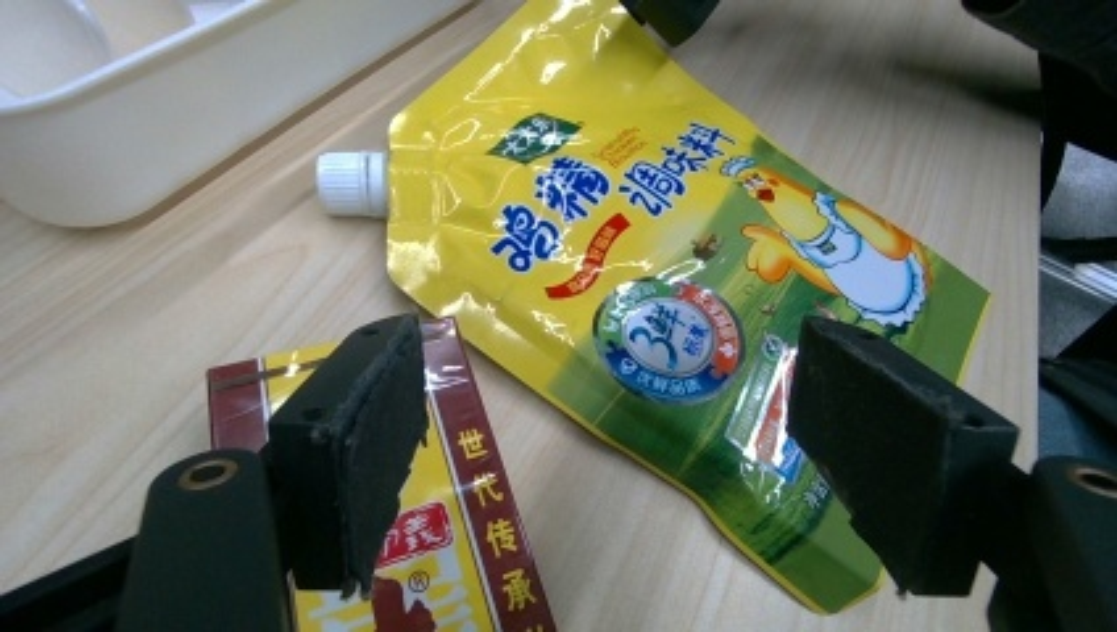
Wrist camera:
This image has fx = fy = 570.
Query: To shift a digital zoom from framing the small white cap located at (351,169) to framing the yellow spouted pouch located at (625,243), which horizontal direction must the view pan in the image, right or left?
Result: right
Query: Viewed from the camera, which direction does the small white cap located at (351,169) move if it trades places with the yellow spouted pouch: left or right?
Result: right
